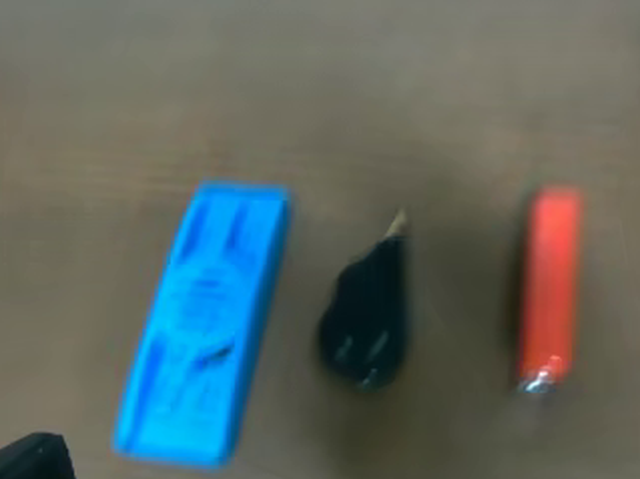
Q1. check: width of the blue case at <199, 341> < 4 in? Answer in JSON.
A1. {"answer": true}

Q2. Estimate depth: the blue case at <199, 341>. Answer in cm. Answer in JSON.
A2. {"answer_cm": 31.6}

